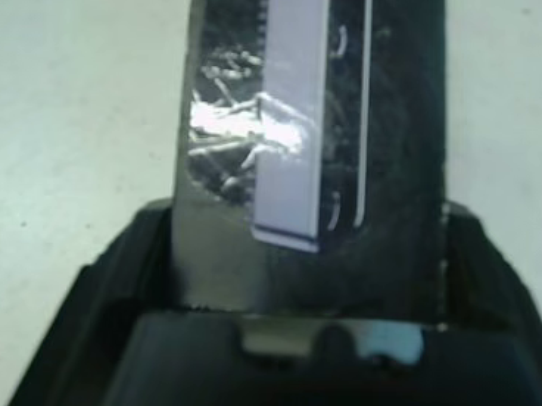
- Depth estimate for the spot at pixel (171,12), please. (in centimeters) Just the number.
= 17
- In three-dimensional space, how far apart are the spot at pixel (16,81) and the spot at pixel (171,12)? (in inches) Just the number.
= 2
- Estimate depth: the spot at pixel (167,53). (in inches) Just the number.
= 7
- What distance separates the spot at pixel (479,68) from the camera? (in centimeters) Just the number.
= 19
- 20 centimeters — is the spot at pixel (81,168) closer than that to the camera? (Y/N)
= Y
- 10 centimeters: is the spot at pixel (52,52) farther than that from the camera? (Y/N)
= Y
